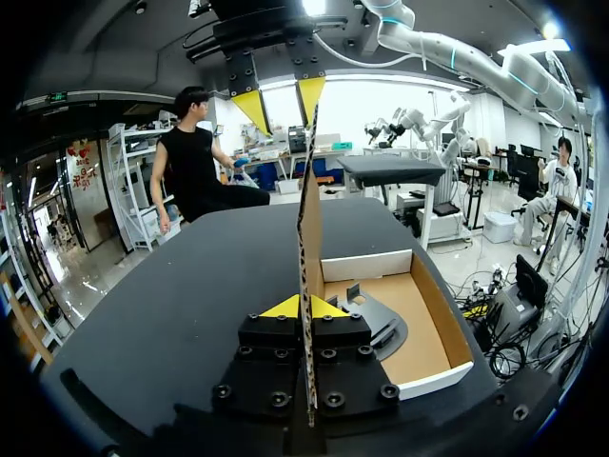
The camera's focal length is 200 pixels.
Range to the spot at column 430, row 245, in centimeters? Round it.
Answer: 162
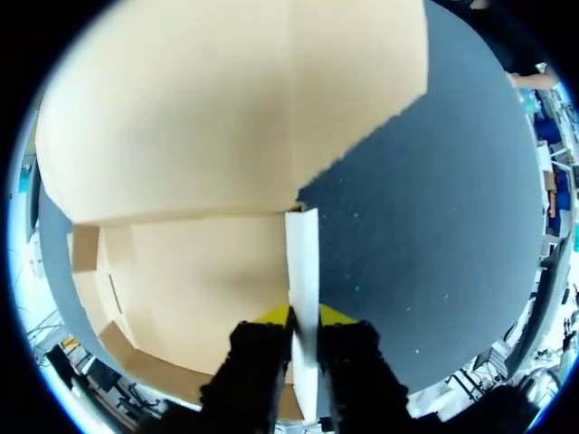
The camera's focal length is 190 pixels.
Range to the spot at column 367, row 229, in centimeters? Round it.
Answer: 11
